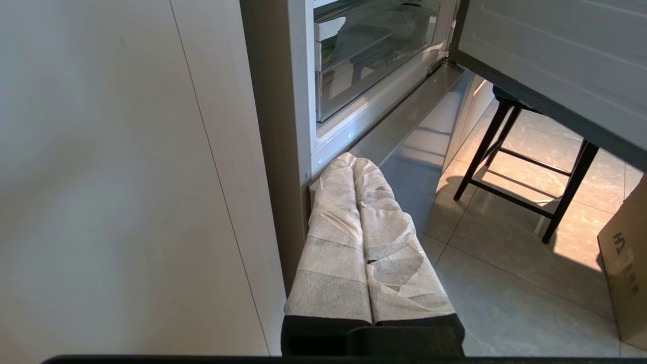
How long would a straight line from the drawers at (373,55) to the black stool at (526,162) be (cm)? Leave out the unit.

146.0

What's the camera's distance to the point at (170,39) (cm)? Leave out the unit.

22.5

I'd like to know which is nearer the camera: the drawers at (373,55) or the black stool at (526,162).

drawers

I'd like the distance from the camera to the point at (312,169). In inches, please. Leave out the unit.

17.1

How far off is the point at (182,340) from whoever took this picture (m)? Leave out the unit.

0.417

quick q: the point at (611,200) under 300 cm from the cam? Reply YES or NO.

YES

